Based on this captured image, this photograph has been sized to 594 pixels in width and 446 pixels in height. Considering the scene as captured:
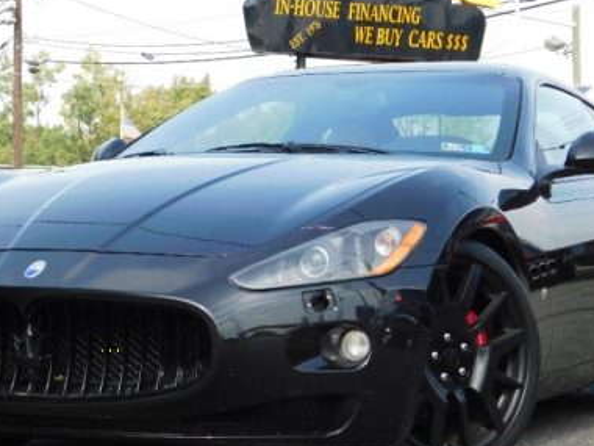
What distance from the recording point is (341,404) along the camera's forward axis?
13.3 ft

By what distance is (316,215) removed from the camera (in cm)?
422

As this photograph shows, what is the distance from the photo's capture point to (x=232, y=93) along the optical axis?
237 inches

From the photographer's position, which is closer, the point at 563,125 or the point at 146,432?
the point at 146,432

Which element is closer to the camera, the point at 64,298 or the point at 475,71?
the point at 64,298

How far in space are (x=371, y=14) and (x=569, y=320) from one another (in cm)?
1655

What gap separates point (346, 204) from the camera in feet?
14.0

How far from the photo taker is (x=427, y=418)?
170 inches

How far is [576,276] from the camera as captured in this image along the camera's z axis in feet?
17.0

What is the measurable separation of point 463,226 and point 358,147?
843 mm

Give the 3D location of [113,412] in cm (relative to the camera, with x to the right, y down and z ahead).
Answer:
(-49, 51, 401)

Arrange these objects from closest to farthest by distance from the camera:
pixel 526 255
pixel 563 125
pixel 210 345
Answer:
pixel 210 345 < pixel 526 255 < pixel 563 125

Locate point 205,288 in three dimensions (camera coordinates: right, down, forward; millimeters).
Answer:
(-244, 175, 3998)

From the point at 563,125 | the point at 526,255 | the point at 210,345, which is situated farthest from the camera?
the point at 563,125

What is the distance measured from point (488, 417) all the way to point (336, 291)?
2.41 feet

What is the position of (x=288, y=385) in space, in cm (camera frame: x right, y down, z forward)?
(-2, 43, 401)

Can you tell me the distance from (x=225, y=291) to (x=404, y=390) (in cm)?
57

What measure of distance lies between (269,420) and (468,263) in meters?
0.84

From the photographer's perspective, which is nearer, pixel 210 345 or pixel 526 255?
pixel 210 345

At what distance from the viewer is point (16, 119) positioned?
42763 mm

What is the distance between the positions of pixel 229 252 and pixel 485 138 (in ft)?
4.84

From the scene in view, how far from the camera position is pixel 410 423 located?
4161 millimetres

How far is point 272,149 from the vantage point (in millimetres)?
5287
